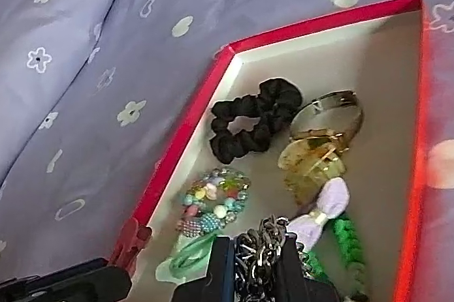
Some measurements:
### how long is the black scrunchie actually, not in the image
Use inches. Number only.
3.3

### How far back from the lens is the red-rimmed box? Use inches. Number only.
12.9

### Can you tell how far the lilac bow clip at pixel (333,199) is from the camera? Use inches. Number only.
8.4

